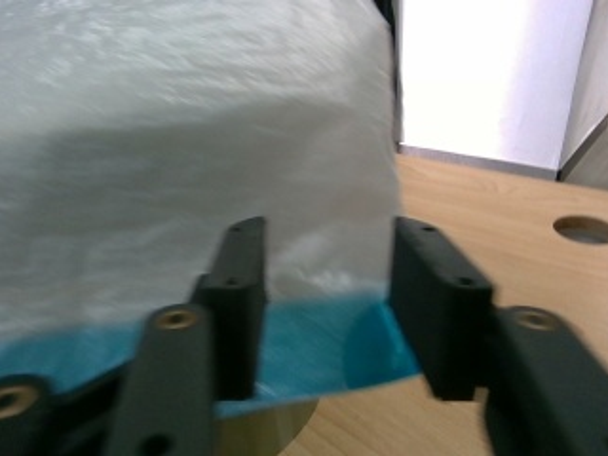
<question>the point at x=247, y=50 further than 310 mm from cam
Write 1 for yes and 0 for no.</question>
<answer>0</answer>
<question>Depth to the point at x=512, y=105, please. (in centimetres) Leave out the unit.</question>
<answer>162.5</answer>
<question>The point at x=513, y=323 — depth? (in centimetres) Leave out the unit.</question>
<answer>6.7</answer>
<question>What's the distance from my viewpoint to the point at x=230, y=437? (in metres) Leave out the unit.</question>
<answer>0.197</answer>
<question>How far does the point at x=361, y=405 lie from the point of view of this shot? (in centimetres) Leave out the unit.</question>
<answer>24.6</answer>
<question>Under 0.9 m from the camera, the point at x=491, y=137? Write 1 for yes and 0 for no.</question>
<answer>0</answer>
